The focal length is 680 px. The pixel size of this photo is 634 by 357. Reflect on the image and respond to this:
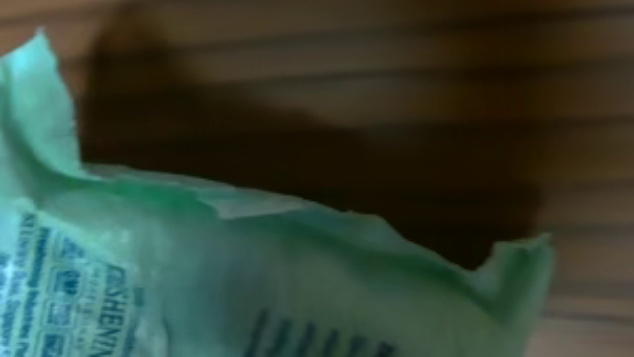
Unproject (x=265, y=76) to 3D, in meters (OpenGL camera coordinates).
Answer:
(-0.008, 0.015, -0.100)

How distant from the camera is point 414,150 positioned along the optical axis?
0.099m

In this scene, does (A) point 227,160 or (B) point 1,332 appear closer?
(B) point 1,332

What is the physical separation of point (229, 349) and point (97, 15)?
0.054 meters

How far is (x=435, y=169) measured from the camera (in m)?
0.099

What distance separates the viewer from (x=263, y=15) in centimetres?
9.8

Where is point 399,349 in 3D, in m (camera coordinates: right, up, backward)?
(0.010, -0.021, -0.082)

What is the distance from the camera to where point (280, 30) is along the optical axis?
3.86 inches

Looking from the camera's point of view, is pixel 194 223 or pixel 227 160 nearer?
pixel 194 223

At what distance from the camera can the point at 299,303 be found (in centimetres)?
8.2

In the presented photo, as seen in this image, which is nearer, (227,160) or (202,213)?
(202,213)

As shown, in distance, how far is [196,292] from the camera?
84mm

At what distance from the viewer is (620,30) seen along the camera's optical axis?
89 millimetres

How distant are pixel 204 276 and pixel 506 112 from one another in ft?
0.153

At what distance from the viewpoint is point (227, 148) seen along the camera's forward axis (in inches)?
4.13

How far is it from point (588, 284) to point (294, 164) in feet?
0.152

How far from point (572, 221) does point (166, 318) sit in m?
0.058

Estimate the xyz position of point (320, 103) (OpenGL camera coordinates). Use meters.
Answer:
(0.000, 0.011, -0.100)

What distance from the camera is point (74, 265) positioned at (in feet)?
0.277

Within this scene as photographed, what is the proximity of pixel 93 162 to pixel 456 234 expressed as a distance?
0.193ft

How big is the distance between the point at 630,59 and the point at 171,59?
6.4cm
